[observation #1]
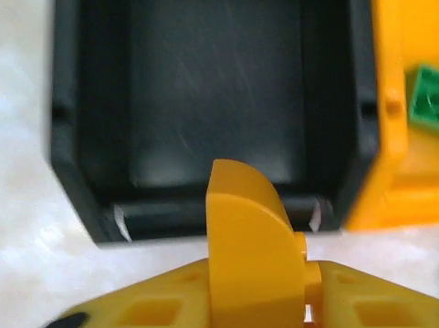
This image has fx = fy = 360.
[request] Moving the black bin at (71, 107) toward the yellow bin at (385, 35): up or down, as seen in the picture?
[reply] Up.
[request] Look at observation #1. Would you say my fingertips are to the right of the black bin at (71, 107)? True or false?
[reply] True.
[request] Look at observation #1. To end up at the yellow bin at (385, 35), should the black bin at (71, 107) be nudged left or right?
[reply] Right.
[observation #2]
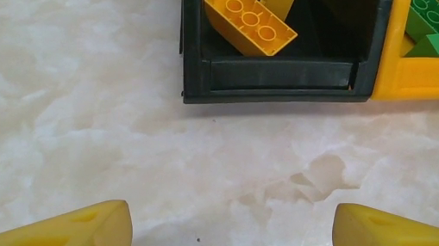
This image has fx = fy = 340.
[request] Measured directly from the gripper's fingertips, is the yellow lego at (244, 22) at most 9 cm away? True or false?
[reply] False.
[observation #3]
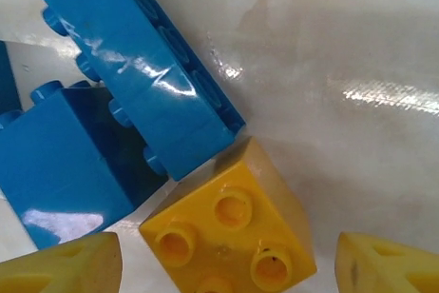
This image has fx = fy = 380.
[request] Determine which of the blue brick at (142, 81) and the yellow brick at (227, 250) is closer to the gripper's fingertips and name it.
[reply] The yellow brick.
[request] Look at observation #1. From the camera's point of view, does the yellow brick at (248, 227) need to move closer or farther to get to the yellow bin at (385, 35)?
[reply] Farther.
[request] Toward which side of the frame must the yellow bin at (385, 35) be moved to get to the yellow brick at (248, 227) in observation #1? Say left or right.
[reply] Left.
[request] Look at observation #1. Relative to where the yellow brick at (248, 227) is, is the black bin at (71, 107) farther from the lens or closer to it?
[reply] Farther.
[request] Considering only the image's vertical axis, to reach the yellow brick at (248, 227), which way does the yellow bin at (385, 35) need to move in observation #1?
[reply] Down.
